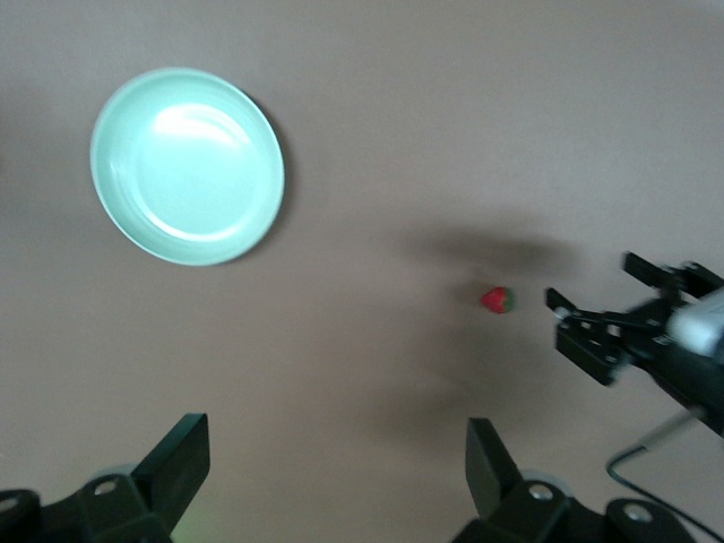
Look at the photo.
Q: To reach the red strawberry @ (499, 300) in this image, which way should the plate @ (187, 164) go vertically?
A: down
Q: is the red strawberry @ (499, 300) on the left or right of the robot's hand in this shot?
A: right
Q: If the plate @ (187, 164) moves right, does it get farther from the gripper? Write 1 for yes and 0 for no.
A: 0
